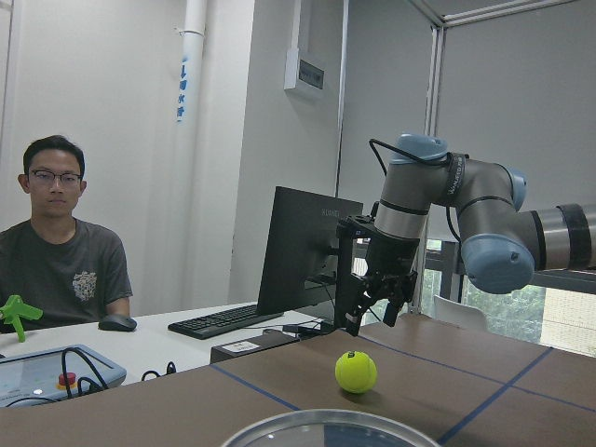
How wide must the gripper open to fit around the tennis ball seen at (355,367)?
around 2.6 inches
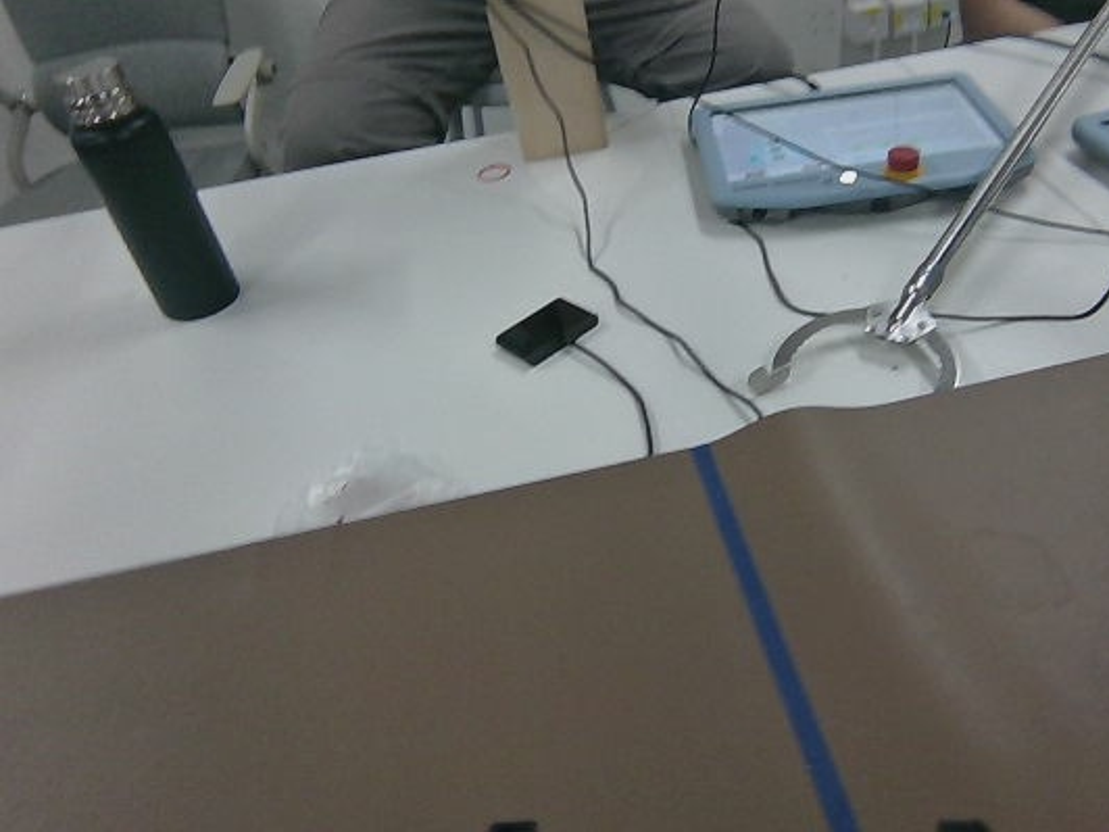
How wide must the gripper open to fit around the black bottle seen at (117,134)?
around 2.1 inches
